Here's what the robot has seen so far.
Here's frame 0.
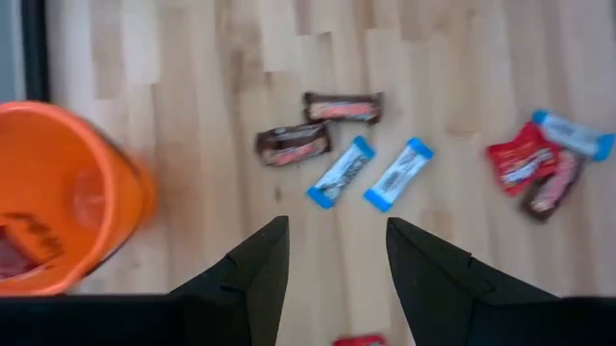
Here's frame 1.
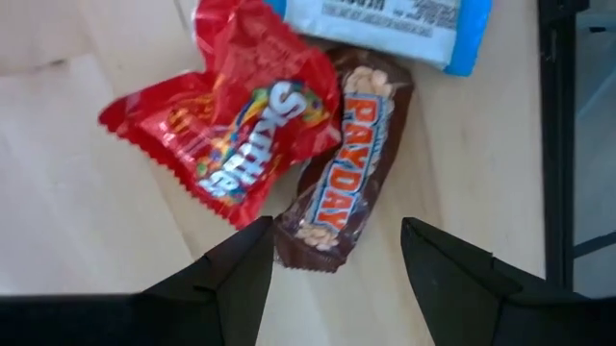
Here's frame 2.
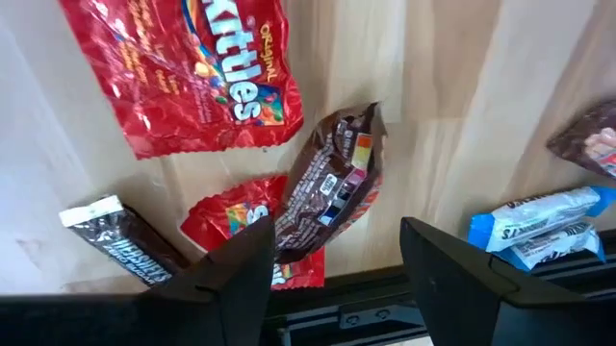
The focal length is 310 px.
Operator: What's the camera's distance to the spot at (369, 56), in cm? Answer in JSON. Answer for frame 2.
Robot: {"value_cm": 12.5}
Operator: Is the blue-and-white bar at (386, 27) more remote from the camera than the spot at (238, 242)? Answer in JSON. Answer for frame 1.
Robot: {"value": true}
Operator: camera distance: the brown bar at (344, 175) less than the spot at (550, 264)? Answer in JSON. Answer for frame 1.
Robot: {"value": true}
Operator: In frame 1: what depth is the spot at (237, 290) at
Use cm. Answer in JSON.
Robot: {"value_cm": 6.8}
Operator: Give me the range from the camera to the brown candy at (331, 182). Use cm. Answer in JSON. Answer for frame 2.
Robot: {"value_cm": 12.8}
